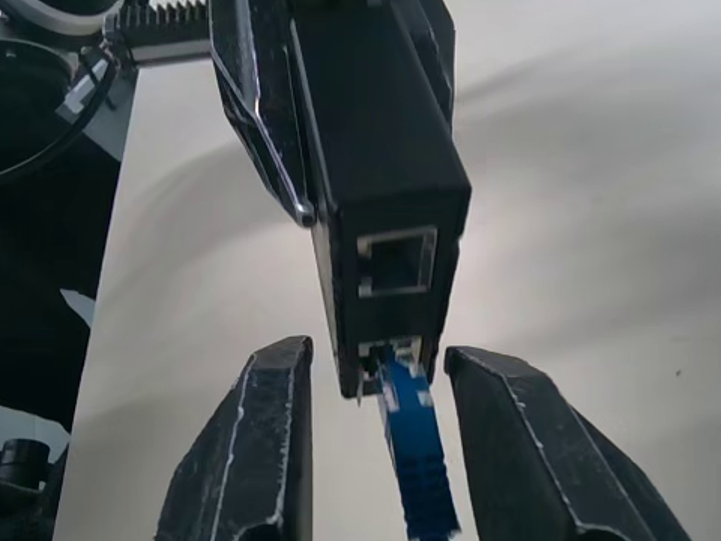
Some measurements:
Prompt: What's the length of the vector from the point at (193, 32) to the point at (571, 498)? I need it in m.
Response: About 0.109 metres, straight-line.

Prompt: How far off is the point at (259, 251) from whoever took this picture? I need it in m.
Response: Roughly 0.298 metres.

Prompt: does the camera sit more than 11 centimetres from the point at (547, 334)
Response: Yes.

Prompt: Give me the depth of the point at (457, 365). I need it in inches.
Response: Close to 4.0 inches.

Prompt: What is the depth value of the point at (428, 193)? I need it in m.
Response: Estimated at 0.080 metres.

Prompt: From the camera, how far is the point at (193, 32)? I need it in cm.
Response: Estimated at 12.1 centimetres.

